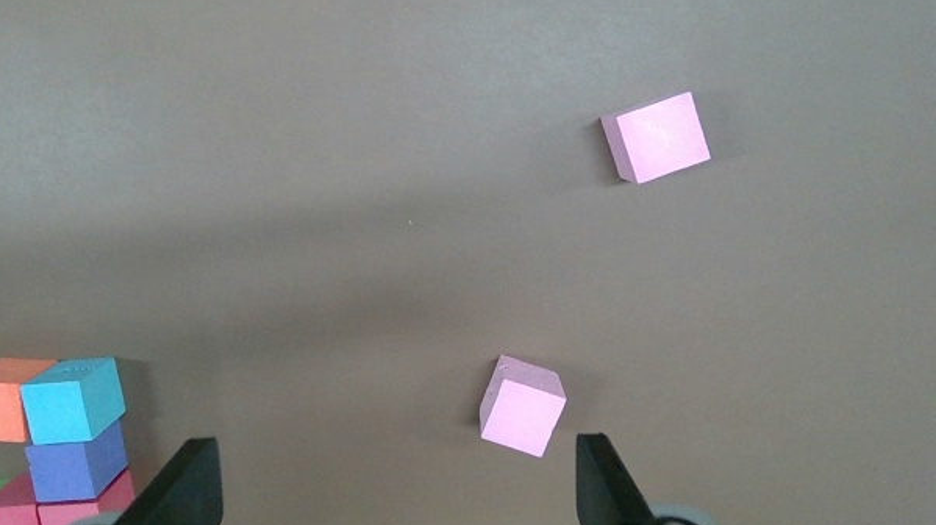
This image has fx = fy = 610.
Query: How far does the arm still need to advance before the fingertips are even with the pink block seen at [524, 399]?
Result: 35.7 cm.
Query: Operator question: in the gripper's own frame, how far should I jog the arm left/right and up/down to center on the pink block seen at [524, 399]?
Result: 8.9 cm right; 13.9 cm down.
